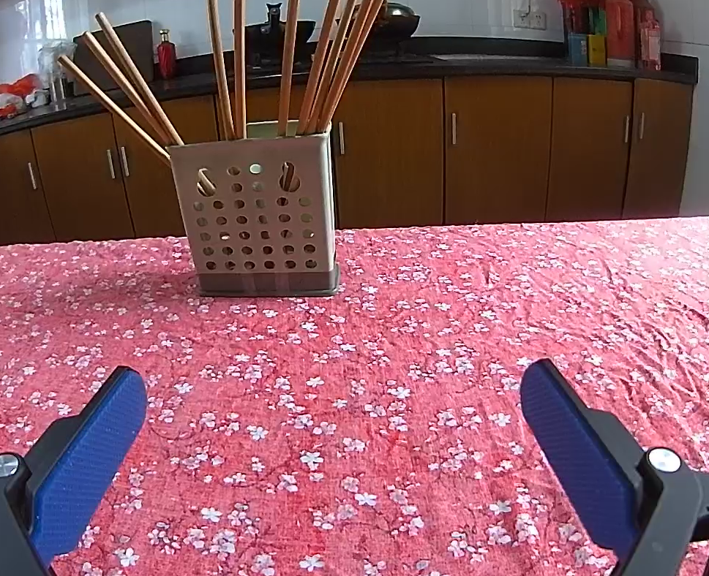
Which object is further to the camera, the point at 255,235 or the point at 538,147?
the point at 538,147

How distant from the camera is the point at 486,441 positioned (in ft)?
0.804

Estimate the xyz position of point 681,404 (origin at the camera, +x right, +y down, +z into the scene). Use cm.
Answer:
(22.0, 8.5, 24.0)

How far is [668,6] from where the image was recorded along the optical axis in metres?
1.351

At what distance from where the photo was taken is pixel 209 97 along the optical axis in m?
1.304

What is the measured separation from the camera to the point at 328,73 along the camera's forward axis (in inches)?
11.50

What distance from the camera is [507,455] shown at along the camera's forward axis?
235 mm

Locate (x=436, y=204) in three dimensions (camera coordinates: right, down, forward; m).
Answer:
(0.291, -0.292, 1.560)

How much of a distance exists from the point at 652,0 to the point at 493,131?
1.209 metres

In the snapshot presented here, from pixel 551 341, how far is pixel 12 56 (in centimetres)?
255.9

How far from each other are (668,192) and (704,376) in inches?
71.01

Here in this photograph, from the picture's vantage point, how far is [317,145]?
32.5cm

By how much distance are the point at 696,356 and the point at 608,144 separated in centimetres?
151.5

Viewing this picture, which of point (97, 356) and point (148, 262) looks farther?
point (148, 262)

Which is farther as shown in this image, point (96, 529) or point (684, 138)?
point (684, 138)

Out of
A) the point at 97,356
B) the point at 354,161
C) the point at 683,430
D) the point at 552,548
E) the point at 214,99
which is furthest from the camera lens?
the point at 354,161

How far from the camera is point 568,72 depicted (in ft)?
4.385

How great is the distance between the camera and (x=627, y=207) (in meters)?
1.621

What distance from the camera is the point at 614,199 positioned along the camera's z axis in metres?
1.596

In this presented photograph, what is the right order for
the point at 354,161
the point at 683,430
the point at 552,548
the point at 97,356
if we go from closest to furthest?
1. the point at 552,548
2. the point at 683,430
3. the point at 97,356
4. the point at 354,161

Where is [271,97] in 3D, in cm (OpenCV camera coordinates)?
(-26.4, -60.2, 132.9)

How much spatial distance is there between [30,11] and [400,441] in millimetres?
2487

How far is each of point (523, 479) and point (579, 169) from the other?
5.273ft
